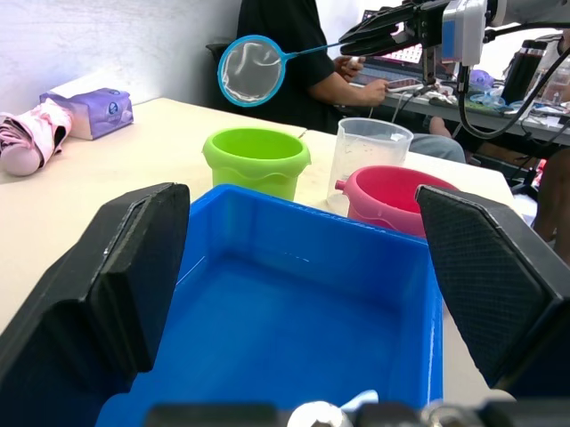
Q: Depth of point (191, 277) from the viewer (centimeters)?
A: 30.8
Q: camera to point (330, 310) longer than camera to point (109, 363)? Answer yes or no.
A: Yes
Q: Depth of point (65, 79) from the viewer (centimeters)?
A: 69.3
